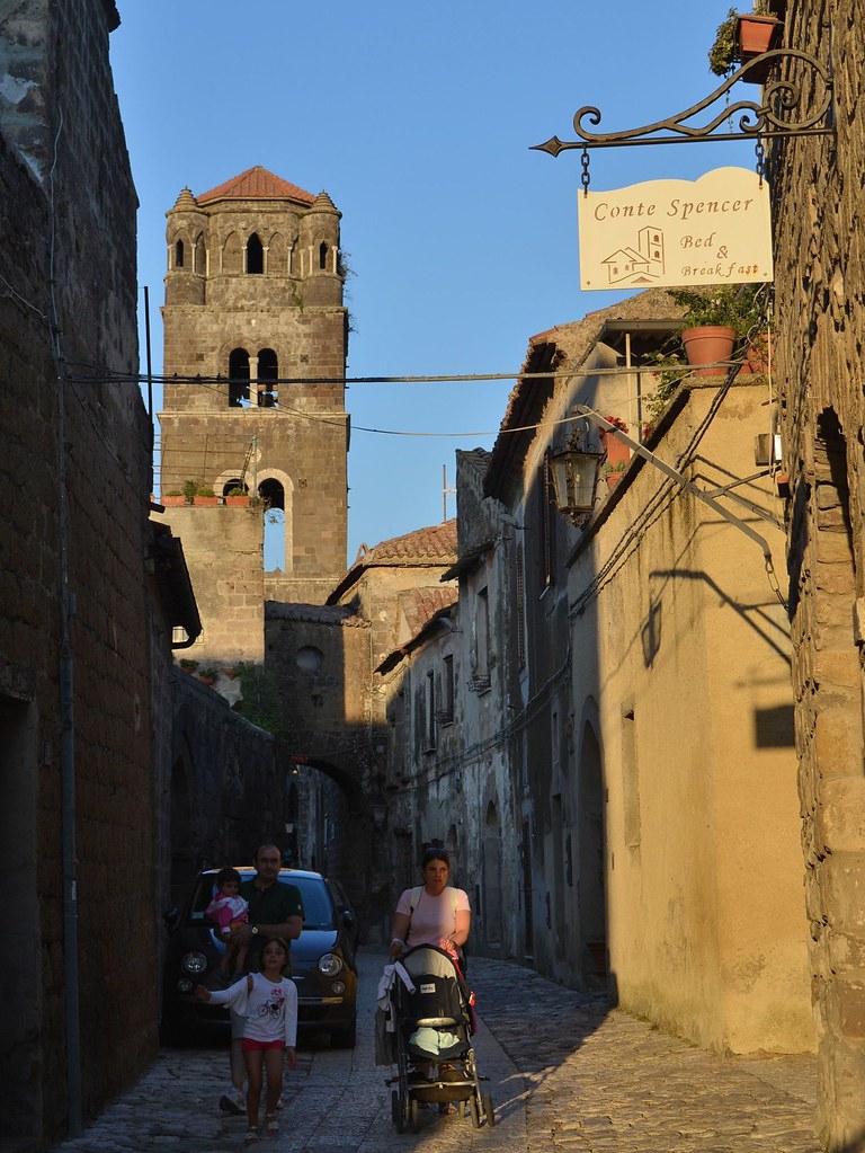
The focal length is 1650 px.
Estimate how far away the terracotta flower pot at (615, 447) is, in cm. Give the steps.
Edges: (606, 431), (606, 467)
True size ~ 34.6 cm
Apparent size = 467 - 431 = 36 px
Depth = focal length * true size / apparent size = 1650 * 34.6 / 36 = 1585.8 cm
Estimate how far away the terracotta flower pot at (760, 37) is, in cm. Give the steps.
Edges: (747, 14), (747, 61)
True size ~ 21.5 cm
Apparent size = 61 - 14 = 47 px
Depth = focal length * true size / apparent size = 1650 * 21.5 / 47 = 754.8 cm
